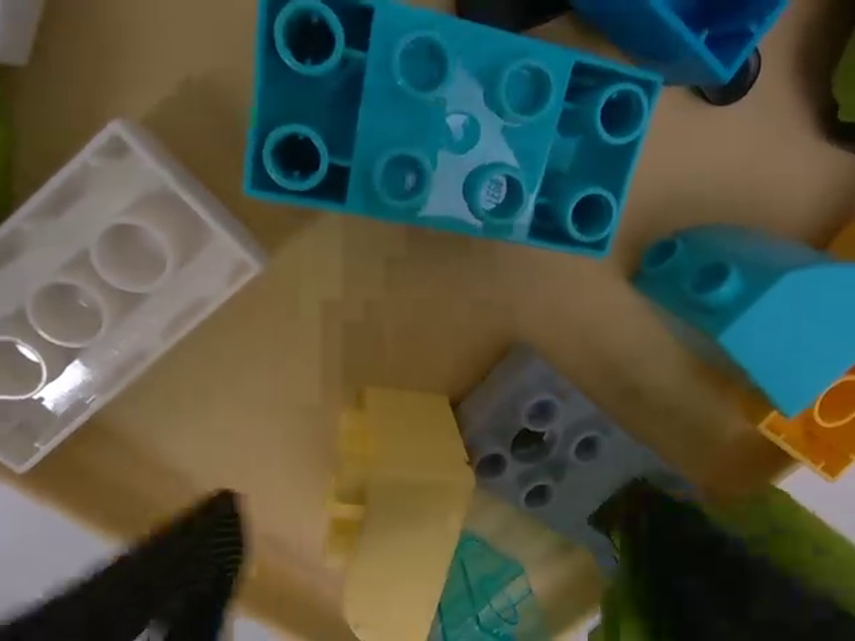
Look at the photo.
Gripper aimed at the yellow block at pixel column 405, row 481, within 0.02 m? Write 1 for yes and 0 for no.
1
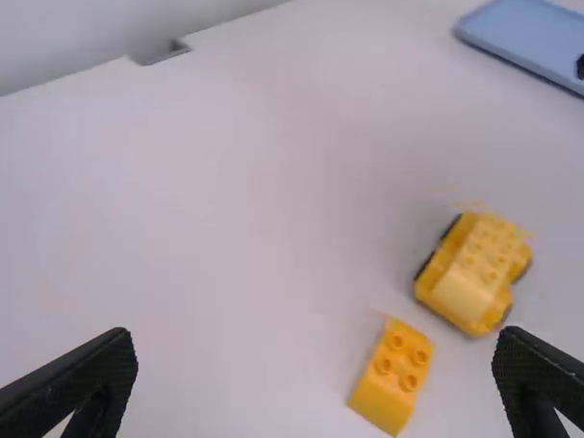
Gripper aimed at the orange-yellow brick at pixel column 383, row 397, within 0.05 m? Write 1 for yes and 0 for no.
0
